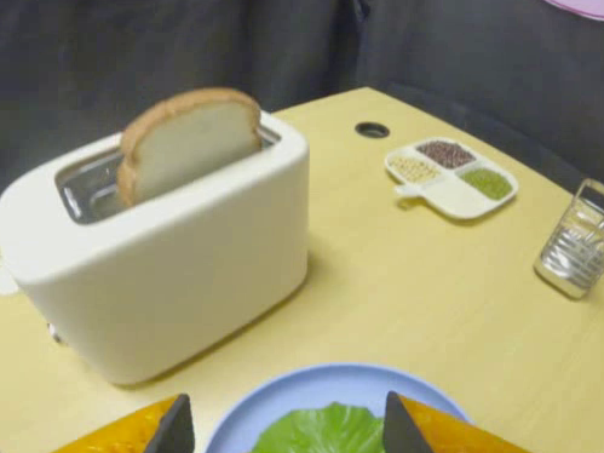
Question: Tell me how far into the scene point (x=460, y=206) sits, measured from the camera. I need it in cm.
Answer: 46

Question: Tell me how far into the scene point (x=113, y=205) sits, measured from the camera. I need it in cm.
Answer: 22

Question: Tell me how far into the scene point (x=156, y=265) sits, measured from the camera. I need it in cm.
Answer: 22

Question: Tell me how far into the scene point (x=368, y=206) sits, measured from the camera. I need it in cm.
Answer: 48

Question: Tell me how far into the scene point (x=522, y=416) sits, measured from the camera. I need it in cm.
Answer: 27

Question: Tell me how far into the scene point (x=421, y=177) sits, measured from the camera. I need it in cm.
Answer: 50

